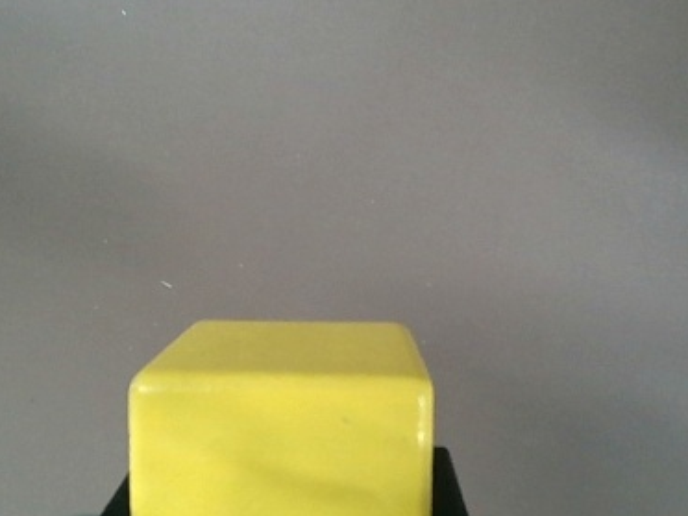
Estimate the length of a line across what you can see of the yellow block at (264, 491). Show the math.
True size: about 4.9 cm
Endpoints: (132, 491), (430, 491)
Apparent size = 430 - 132 = 298 px
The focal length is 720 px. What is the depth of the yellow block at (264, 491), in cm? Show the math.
Depth = focal length * true size / apparent size = 720 * 4.9 / 298 = 11.8 cm
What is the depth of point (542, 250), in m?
0.374
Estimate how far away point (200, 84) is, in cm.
36.9
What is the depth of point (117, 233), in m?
0.385
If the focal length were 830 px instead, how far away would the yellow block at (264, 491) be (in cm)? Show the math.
Depth = focal length * true size / apparent size = 830 * 4.9 / 298 = 13.6 cm
